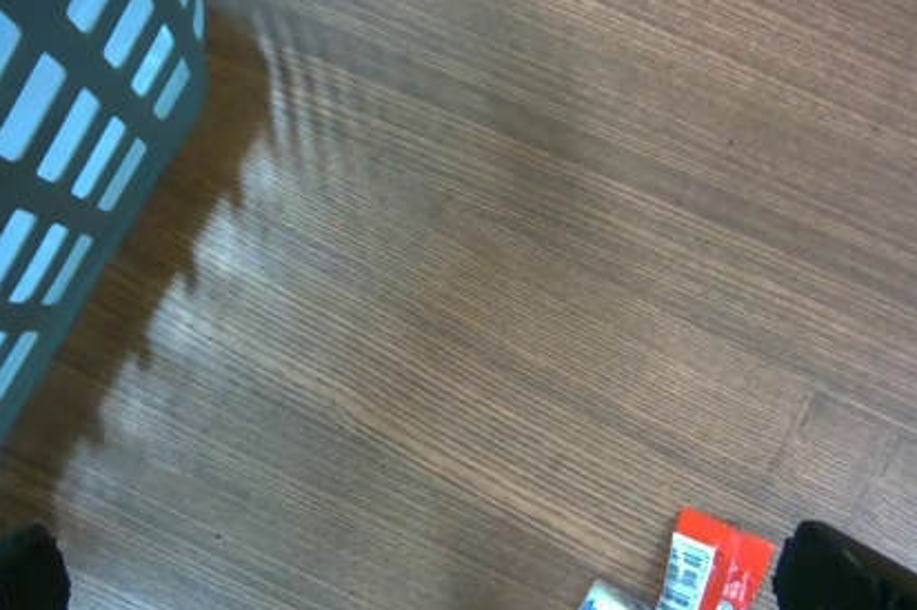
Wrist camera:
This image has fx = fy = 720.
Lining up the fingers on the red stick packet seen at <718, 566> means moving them 11 centimeters right and 13 centimeters down.
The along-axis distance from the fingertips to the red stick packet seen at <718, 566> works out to 13 centimeters.
